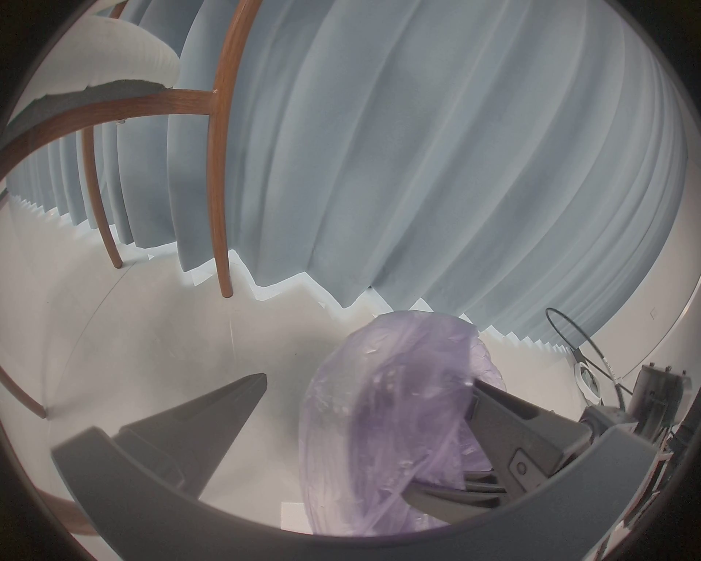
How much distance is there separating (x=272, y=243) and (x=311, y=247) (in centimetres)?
11.5

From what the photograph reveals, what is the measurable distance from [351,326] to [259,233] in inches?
12.21

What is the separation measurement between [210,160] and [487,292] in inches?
26.58

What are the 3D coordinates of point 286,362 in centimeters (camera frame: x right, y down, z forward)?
(-12.8, 16.3, 35.7)

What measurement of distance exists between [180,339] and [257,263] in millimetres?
229

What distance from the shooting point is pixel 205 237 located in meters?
0.358

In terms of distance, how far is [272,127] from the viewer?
23.3 centimetres

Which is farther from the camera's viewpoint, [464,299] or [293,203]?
[464,299]

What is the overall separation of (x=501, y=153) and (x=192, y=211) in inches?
23.39

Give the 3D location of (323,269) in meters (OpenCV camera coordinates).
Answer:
(-0.066, -0.030, 0.471)

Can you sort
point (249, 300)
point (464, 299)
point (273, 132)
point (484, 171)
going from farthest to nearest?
point (464, 299) > point (249, 300) > point (484, 171) > point (273, 132)

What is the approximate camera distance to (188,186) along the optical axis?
0.259m

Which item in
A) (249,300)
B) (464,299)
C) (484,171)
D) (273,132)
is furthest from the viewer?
(464,299)

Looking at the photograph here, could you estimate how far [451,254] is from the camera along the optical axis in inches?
14.98

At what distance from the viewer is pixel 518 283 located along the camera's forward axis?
1.651 ft

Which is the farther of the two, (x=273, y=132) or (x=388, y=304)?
(x=388, y=304)

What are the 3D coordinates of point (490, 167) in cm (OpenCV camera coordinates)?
(25.6, -20.8, 26.3)

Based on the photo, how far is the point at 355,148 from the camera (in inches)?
11.75

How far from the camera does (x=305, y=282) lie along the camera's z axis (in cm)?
52.2

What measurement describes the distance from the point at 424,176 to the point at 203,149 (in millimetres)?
374

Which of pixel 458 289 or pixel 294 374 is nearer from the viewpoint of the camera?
pixel 294 374

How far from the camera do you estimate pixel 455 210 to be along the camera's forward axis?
337 mm

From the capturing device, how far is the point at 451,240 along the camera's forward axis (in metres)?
0.366
